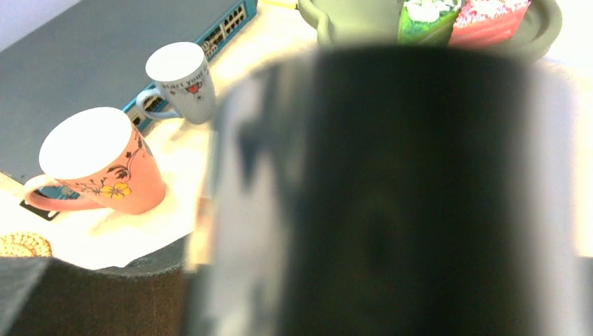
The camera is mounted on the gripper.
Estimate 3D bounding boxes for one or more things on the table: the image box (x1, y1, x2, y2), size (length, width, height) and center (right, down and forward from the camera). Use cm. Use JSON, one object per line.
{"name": "orange floral mug", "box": [24, 107, 165, 214], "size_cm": [10.6, 7.9, 10.2], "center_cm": [-19.4, 1.5, 31.3]}

